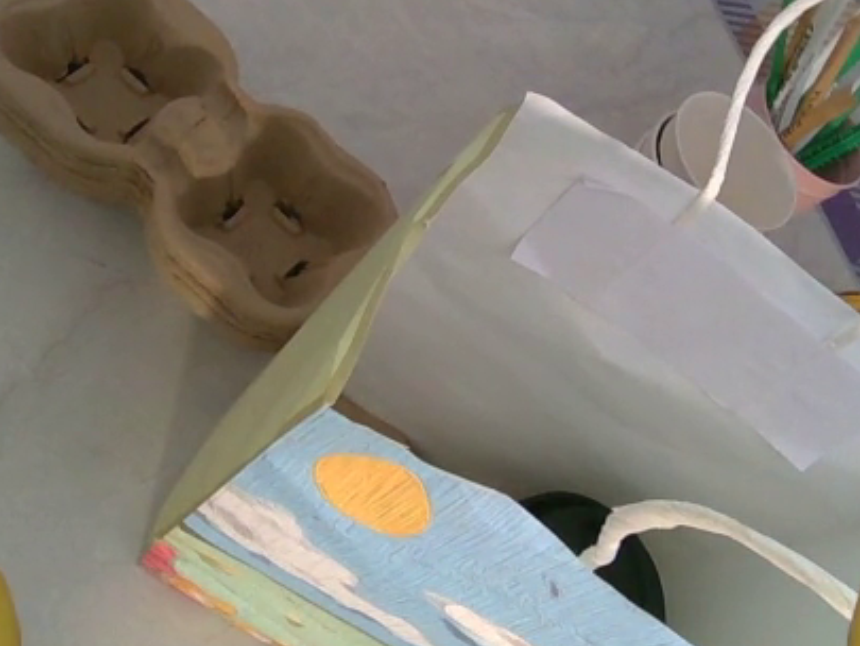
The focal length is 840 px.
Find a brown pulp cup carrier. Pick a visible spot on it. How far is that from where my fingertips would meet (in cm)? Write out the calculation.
Where the fingertips would meet: at (434, 613), depth ≈ 9.3 cm
Brown pulp cup carrier: at (102, 73), depth ≈ 43.3 cm
Forward = object depth − fingertip depth = 43.3 − 9.3 = 34.0 cm
Right of the fingertips ≈ -17.0 cm
Down from the fingertips ≈ -15.2 cm
Distance = √(forward² + right² + down²) = √(34.0² + (-17.0)² + (-15.2)²) = 40.9 cm
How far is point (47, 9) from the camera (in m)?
0.392
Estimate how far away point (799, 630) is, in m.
0.312
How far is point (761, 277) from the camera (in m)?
0.259
